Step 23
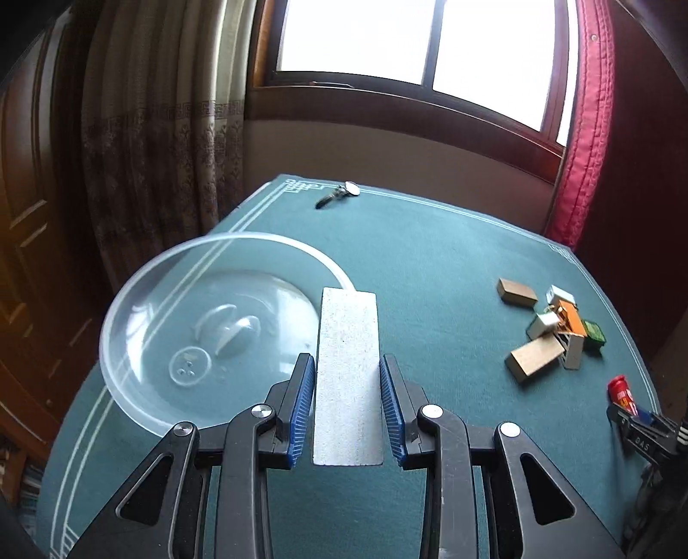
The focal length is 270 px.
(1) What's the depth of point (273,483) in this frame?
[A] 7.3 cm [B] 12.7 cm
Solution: [B]
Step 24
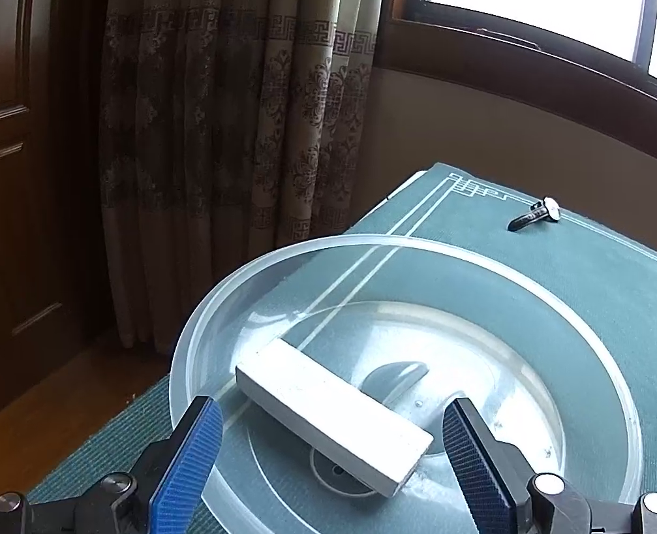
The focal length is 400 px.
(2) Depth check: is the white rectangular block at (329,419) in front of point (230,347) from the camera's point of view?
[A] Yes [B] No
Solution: [A]
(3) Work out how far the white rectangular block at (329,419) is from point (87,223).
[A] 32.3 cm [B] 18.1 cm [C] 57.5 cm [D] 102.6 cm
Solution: [D]
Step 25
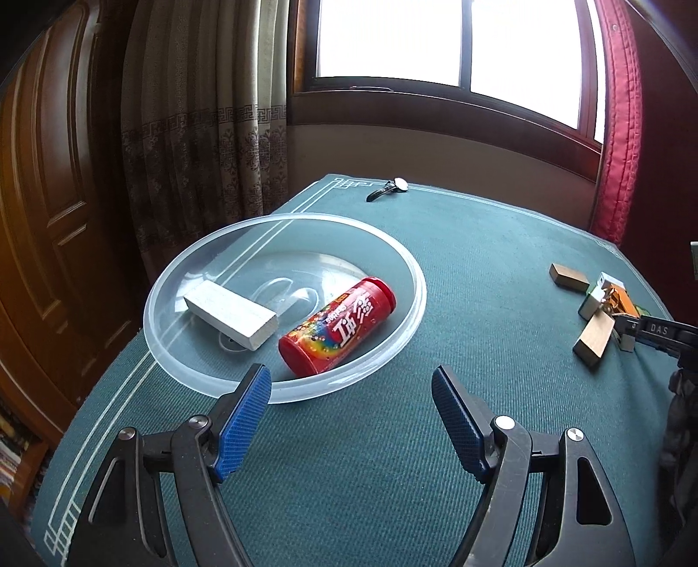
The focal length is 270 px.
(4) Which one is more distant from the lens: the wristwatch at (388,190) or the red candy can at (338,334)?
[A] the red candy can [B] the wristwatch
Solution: [B]
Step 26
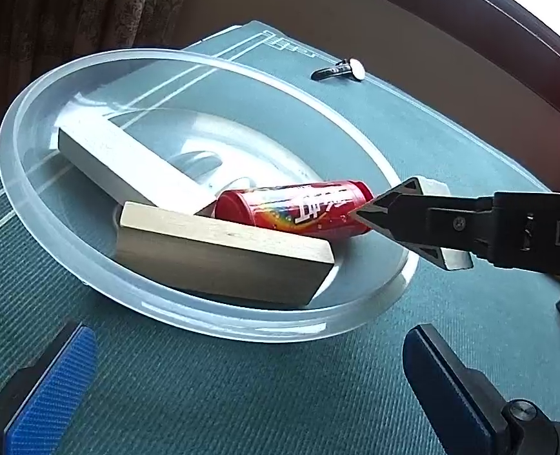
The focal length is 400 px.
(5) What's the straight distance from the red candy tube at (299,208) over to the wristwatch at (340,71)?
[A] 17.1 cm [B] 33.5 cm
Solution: [B]
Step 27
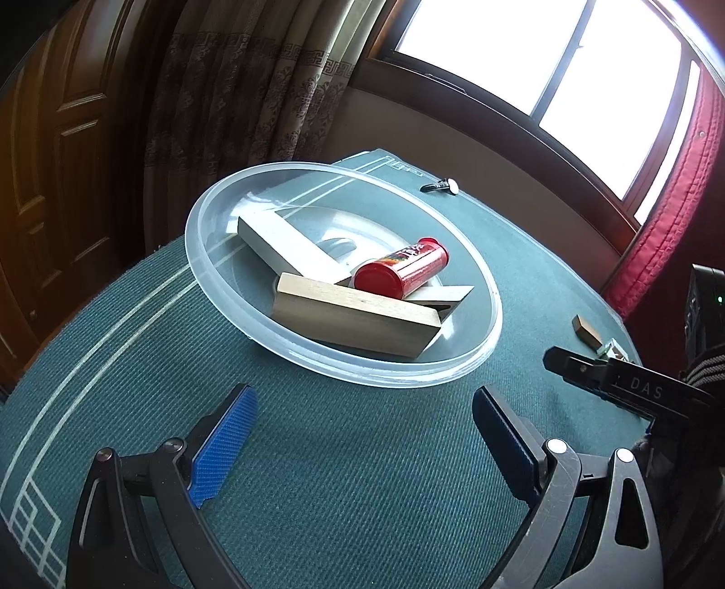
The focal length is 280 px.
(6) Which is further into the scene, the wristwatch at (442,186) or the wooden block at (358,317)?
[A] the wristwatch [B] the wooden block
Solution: [A]
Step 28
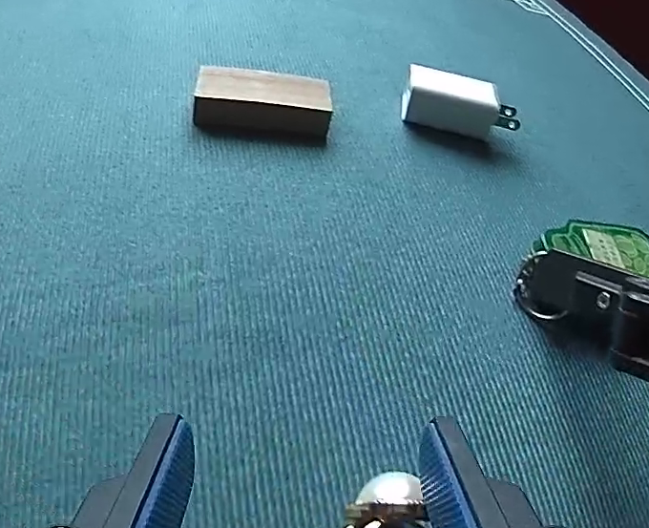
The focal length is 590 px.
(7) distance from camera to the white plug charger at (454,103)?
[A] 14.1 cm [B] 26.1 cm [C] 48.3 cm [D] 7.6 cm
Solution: [B]
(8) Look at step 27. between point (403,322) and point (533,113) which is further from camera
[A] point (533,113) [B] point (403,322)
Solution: [A]
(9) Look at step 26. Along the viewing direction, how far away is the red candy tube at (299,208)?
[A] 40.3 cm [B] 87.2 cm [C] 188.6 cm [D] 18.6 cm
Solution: [D]
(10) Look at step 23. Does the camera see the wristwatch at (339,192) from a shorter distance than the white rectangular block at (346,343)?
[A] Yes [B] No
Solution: [B]
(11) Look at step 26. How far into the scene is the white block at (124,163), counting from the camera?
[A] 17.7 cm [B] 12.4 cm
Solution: [A]
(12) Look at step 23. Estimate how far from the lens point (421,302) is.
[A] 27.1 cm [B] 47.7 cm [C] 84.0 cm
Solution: [A]
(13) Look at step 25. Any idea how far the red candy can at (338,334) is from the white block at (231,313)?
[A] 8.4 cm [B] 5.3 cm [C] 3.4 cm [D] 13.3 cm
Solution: [A]
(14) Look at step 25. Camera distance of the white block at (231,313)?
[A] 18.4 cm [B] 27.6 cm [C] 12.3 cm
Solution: [A]
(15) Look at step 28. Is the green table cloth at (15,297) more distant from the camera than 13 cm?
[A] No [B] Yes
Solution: [B]
